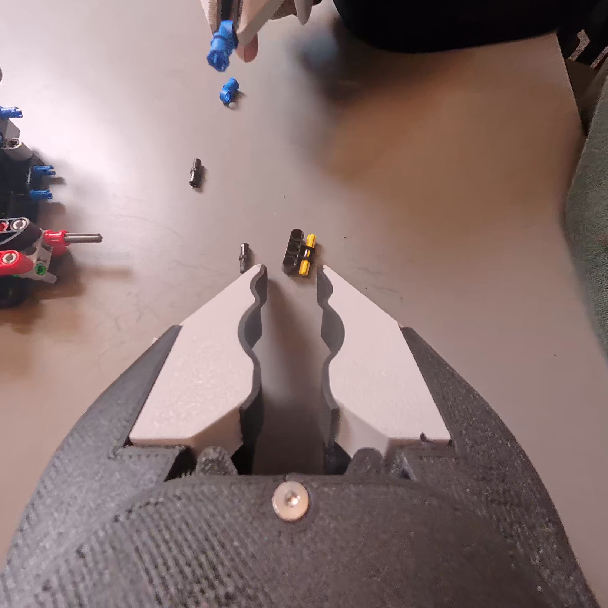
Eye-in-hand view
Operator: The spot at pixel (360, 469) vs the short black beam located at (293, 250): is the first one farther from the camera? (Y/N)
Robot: N
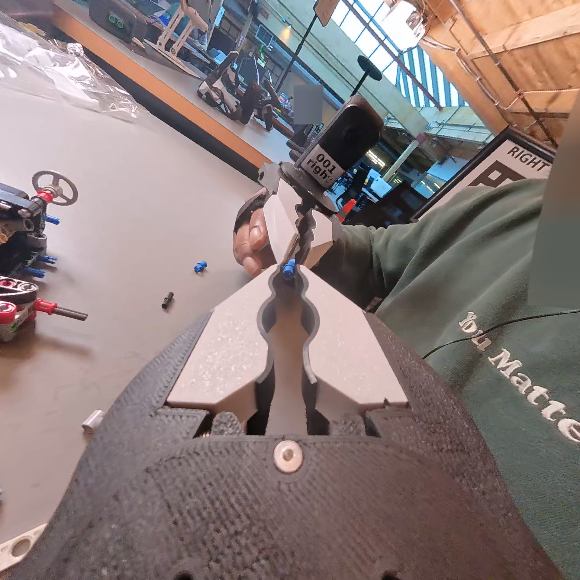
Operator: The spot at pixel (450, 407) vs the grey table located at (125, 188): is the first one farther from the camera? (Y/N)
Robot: N
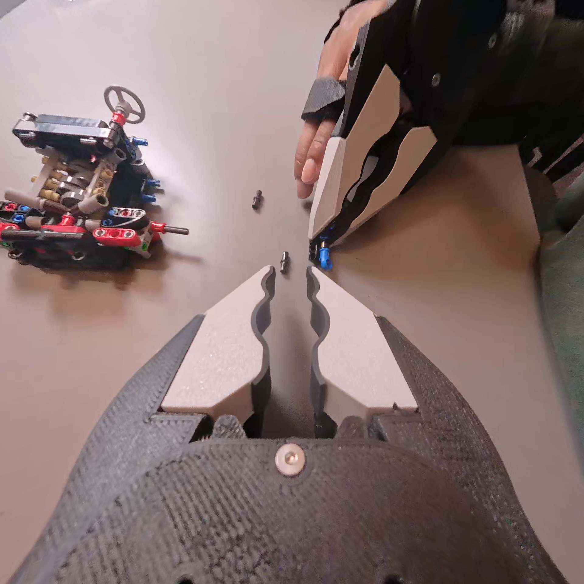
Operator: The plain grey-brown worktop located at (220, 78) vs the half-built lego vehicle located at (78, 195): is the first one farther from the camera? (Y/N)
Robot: Y
